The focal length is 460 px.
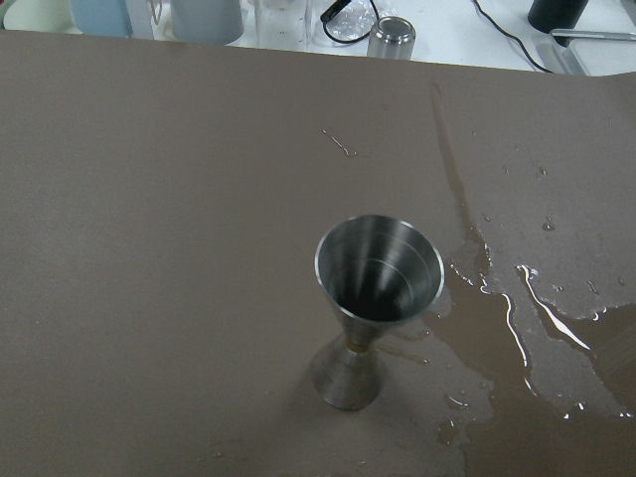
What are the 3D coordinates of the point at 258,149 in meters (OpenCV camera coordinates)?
(-0.046, -0.071, 0.360)

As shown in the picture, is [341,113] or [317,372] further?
[341,113]

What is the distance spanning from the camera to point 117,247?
0.301 meters

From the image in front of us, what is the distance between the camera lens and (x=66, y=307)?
0.901ft

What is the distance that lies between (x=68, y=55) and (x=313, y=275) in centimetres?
31.0

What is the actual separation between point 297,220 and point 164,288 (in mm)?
99

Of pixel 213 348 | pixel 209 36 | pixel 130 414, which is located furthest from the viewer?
pixel 209 36

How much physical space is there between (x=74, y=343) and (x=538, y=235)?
310 mm

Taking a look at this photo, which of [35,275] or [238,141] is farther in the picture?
[238,141]

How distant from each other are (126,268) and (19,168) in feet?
0.411

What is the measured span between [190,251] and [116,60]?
0.728ft

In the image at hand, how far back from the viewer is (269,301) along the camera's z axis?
28.6cm

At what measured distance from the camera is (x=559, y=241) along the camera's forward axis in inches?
12.89

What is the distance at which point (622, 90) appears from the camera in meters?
0.428

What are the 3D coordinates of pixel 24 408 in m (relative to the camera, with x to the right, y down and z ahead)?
(-0.154, 0.088, 0.241)

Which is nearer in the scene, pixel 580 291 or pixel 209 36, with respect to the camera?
pixel 580 291

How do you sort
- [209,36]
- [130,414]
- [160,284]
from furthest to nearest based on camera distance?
[209,36]
[160,284]
[130,414]

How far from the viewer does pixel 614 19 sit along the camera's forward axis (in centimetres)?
71.7

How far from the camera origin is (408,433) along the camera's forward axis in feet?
0.812

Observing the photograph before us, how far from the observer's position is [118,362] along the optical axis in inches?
10.16

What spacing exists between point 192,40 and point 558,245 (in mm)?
386

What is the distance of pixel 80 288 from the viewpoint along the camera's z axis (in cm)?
28.2

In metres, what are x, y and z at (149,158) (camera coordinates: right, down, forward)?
(-0.127, -0.062, 0.347)
